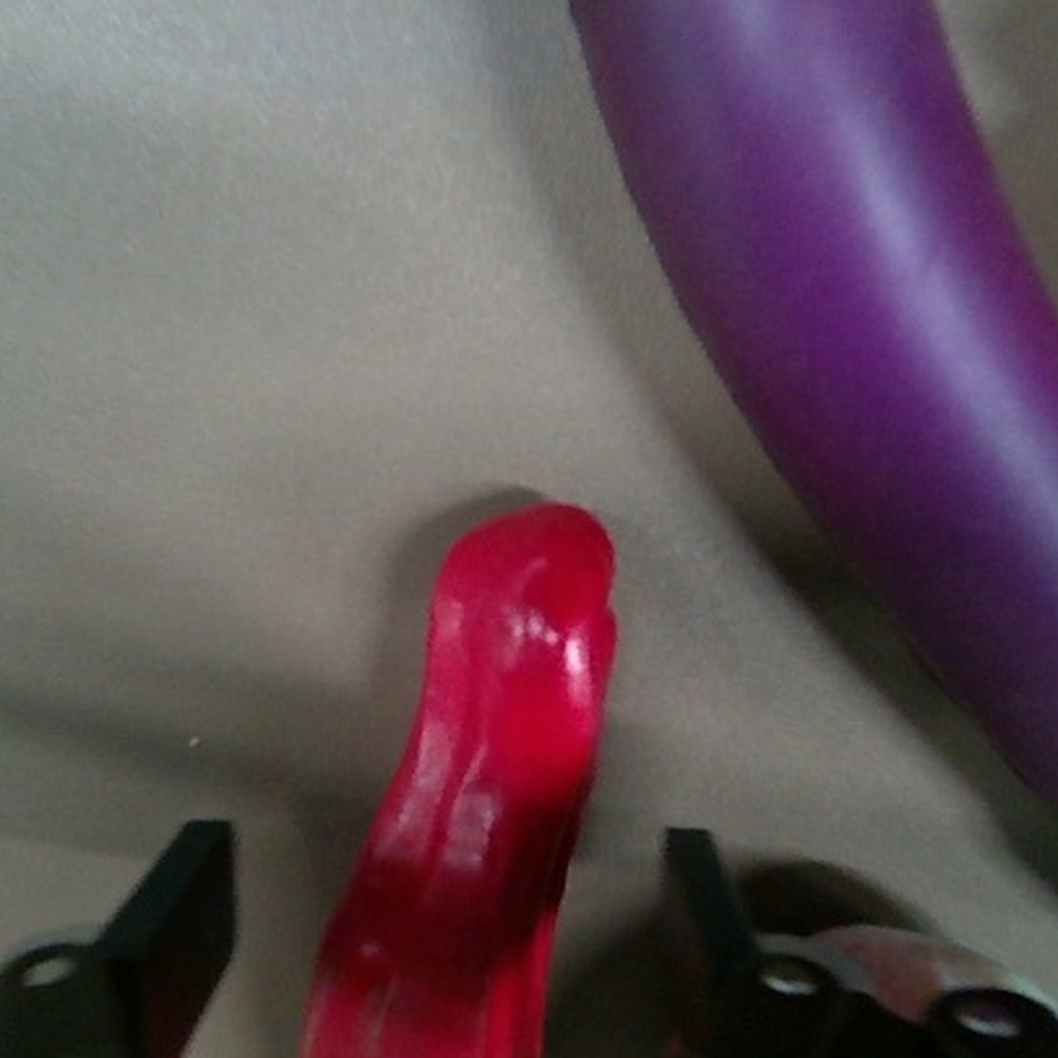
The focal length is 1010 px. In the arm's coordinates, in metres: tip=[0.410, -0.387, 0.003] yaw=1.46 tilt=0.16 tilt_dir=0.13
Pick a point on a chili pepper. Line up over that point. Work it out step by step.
Chili pepper: pixel (465, 882)
Where the gripper would land: (447, 908)
Error right in the image ≈ 0.004 m
Error up in the image ≈ 0.019 m
Image right, in the arm's axes = (cos(yaw), sin(yaw)) = (cos(1.46), sin(1.46)) = (0.111, 0.994)
Image up, in the arm's axes = (-sin(yaw), cos(yaw)) = (-0.994, 0.111)
Move = error right × image right + error up × image up = 0.004 × (0.111, 0.994) + 0.019 × (-0.994, 0.111) = (-0.018, 0.006) m
Target = tip + move = (0.410, -0.387) + (-0.018, 0.006) = (0.392, -0.381) m
Length of the move = √((-0.018)² + 0.006²) = 0.019 m
Lined up already (within 0.02 m)? 0.019 < 0.02, so yes
